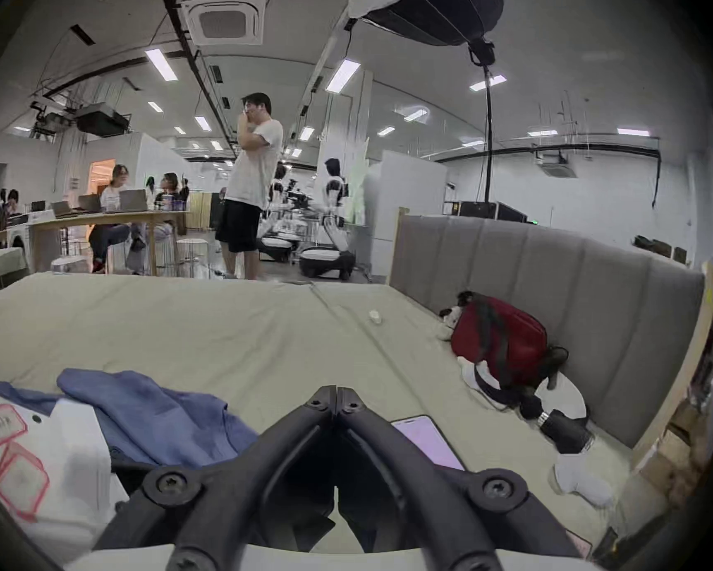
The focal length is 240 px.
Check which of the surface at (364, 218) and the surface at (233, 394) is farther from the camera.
surface at (364, 218)
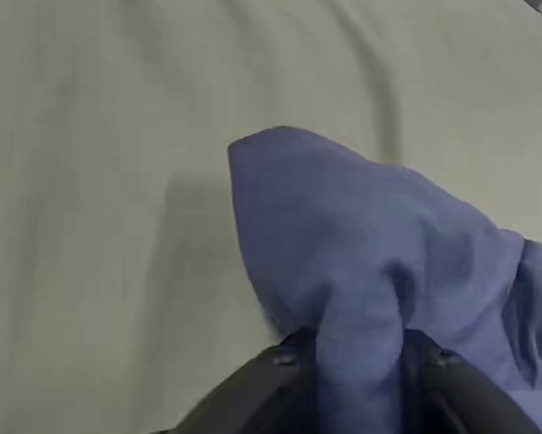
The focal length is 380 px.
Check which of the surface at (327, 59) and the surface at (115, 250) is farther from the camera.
surface at (327, 59)
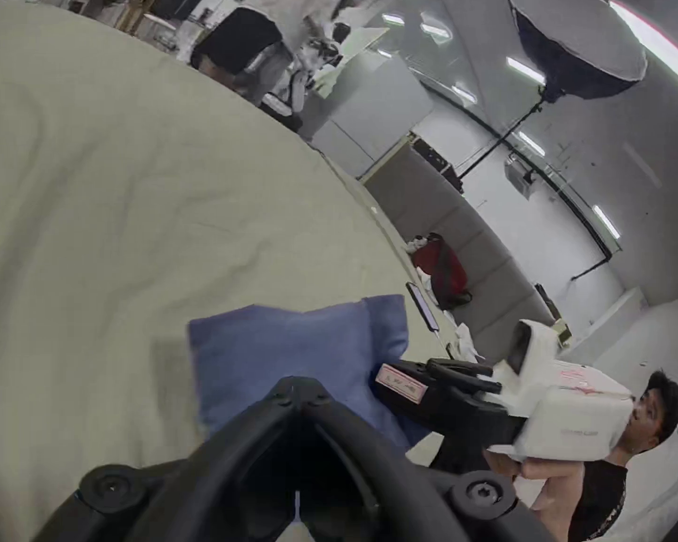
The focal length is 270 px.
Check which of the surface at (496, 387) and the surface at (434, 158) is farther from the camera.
surface at (434, 158)
